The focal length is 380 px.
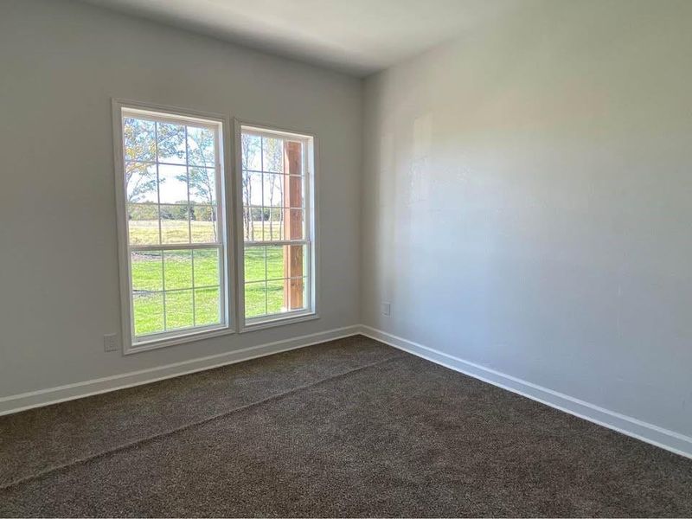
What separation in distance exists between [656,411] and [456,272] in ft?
5.27

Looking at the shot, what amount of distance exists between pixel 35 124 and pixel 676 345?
4.23m

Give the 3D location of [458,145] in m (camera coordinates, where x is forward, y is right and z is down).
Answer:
(3.26, 0.96, -0.97)

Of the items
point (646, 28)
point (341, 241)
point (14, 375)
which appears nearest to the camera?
point (646, 28)

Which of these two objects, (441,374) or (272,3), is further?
(441,374)

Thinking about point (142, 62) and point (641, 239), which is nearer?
point (641, 239)

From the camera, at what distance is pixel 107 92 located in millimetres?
2789

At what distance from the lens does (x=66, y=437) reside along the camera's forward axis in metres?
2.30

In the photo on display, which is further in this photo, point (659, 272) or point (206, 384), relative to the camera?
point (206, 384)

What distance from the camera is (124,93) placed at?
2846 mm

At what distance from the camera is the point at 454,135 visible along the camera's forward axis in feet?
10.8

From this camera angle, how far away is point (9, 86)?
247cm

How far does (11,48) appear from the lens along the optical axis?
2.47 m

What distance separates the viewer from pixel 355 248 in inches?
171

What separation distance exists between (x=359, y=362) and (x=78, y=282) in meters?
2.34

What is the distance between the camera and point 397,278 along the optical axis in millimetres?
3959

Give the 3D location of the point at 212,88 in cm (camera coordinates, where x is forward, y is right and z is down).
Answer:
(322, -113, -144)

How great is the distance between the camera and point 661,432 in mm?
2234

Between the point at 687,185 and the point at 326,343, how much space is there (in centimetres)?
315

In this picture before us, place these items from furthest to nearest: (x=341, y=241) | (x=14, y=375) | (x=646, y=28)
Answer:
(x=341, y=241) → (x=14, y=375) → (x=646, y=28)

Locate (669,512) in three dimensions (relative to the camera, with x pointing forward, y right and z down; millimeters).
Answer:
(1727, 1463, 1146)

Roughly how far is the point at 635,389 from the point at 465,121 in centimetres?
227

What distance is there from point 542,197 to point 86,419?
345 centimetres
